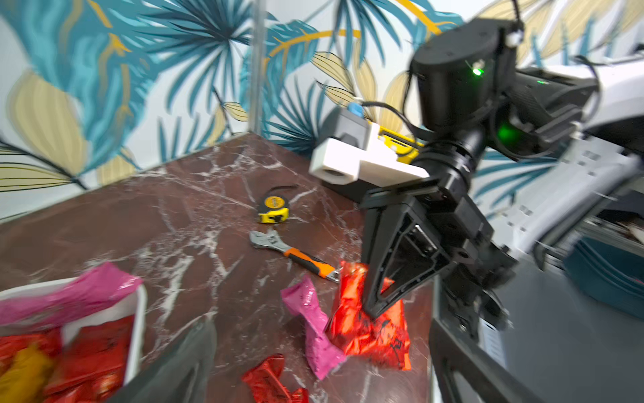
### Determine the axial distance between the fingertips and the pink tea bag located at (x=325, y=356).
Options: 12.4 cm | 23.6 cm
12.4 cm

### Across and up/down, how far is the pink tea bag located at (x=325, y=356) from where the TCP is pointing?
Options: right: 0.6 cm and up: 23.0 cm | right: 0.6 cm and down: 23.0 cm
right: 0.6 cm and down: 23.0 cm

